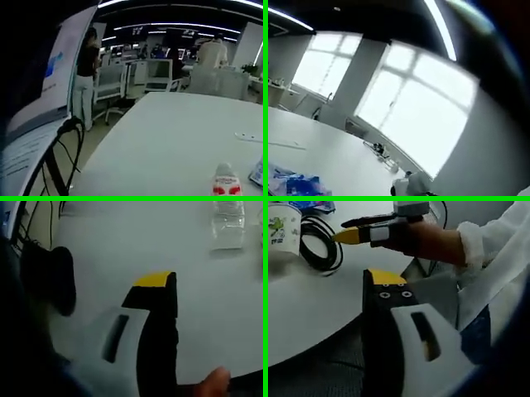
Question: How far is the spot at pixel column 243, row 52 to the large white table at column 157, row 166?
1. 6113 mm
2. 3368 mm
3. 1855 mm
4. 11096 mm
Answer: 1. 6113 mm

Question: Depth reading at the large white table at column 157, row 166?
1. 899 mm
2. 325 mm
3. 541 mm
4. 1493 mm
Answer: 2. 325 mm

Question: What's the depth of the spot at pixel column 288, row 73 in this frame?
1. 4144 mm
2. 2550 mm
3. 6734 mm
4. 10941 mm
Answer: 1. 4144 mm

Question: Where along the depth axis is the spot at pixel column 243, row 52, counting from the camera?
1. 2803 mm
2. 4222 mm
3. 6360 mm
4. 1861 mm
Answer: 2. 4222 mm

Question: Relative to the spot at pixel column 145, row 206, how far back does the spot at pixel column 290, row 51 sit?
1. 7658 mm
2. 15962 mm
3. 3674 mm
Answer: 3. 3674 mm

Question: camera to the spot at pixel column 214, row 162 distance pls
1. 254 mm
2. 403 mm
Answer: 2. 403 mm

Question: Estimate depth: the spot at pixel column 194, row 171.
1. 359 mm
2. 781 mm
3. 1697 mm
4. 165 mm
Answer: 1. 359 mm

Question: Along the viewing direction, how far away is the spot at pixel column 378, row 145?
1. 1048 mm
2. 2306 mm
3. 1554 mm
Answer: 3. 1554 mm

